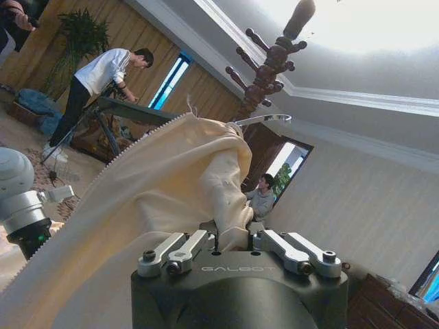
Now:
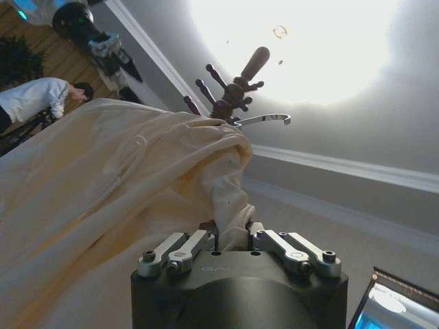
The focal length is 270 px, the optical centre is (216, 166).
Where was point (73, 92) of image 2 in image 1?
[134, 60]
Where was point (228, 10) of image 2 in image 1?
out of view
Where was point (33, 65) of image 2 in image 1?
[99, 36]
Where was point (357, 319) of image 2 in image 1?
[432, 269]
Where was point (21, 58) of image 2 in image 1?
[88, 30]
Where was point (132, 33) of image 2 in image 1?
out of view
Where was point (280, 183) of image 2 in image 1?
[350, 128]
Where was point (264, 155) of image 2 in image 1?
[330, 100]
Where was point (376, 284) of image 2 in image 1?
out of view
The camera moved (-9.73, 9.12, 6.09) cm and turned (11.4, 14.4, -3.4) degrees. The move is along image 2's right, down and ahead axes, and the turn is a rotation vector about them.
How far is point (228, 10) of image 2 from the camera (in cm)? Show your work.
Same point in image 1: out of view, so can't triangulate
Depth by eye: about 228.3 cm
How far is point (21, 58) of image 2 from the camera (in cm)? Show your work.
Same point in image 1: (88, 30)
Lens distortion: small
With the camera's turn undone = (88, 30) rotated by (-11.4, -14.4, 3.4) degrees = (16, 67)
Disparity in y = 67 - 58 = 9 px, too small to triangulate
Depth by eye: about 366.9 cm
